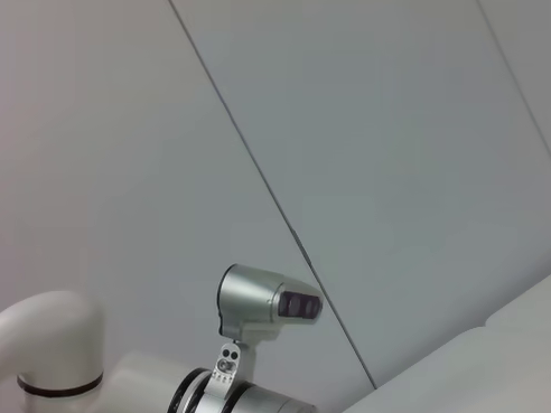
Check which of the surface at (489, 54) and the surface at (117, 357) is farther from the camera. Reply in plain English.
Of the surface at (489, 54) and the surface at (117, 357), the one farther from the camera is the surface at (489, 54).
How far apart are the grey panelled wall @ (392, 128) and the surface at (82, 222) in real space, point to point? No need to be exact. Reply in plain English.
From the grey panelled wall @ (392, 128) to the surface at (82, 222) it is 0.41 m.
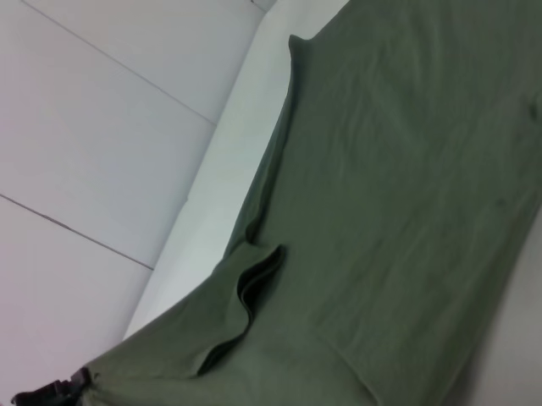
Check which of the surface at (58, 73) and the shirt @ (398, 211) is farther from the camera. Reply in plain English.
Of the surface at (58, 73) and the shirt @ (398, 211), the one farther from the camera is the surface at (58, 73).
How far apart are the surface at (58, 73) and the shirt @ (398, 211) in real space, point to point? No need to be exact. Reply in plain English.
From the surface at (58, 73) to the shirt @ (398, 211) it is 0.90 m.
